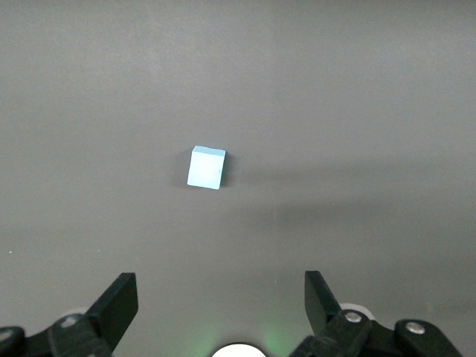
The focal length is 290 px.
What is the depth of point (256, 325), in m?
0.67
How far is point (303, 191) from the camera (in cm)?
58.5
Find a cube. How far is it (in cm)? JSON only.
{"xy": [207, 160], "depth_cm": 50.8}
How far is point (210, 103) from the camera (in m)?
0.54
